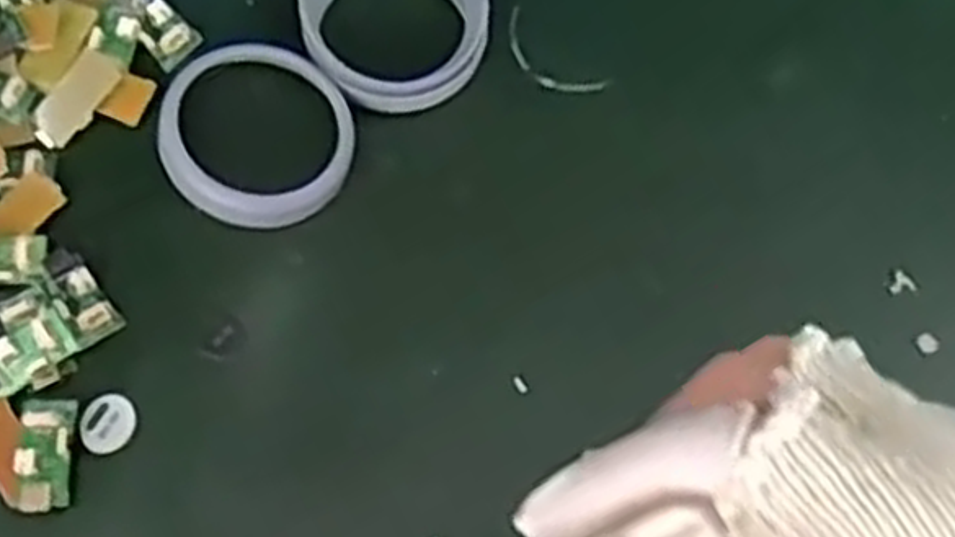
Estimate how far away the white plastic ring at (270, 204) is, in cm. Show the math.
Edge pixels: (156, 136), (356, 136)
True size ≈ 6.1 cm
Size in pixels = 356 − 156 = 200 px
Focal length ≈ 1220 px
Distance from the camera = focal length × true size / size in pixels = 1220 × 6.1 / 200 = 37.2 cm
